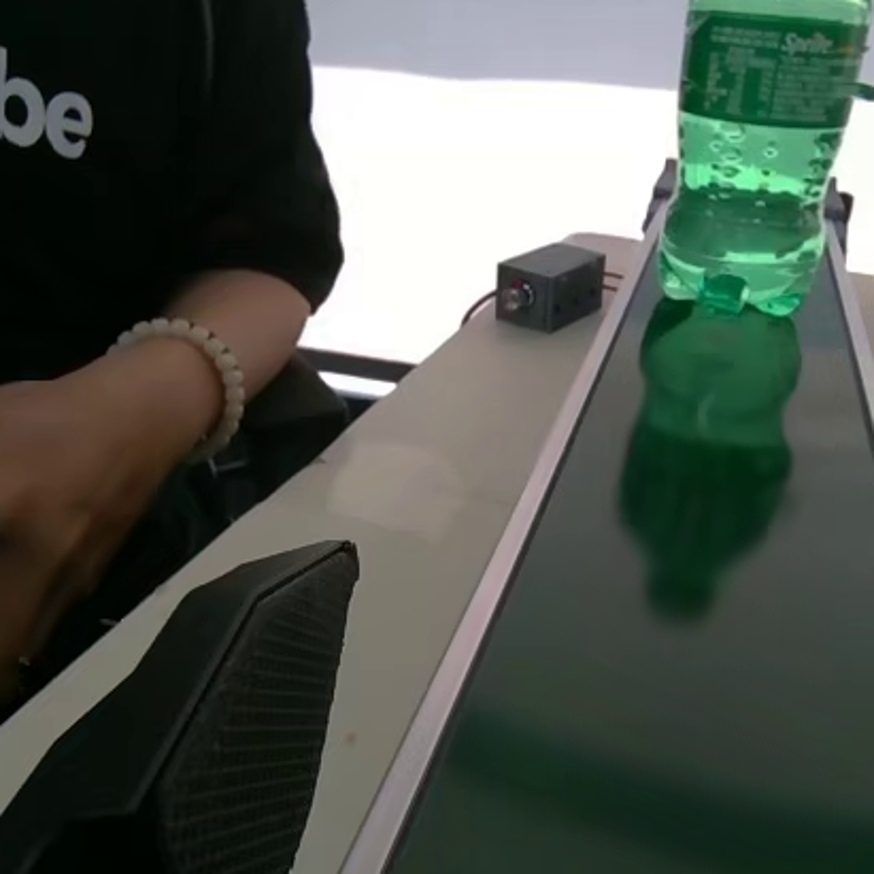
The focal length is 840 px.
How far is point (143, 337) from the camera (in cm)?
39.9
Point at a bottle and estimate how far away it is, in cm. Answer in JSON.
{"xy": [766, 143], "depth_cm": 28.4}
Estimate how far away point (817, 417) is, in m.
0.240
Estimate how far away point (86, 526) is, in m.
0.327
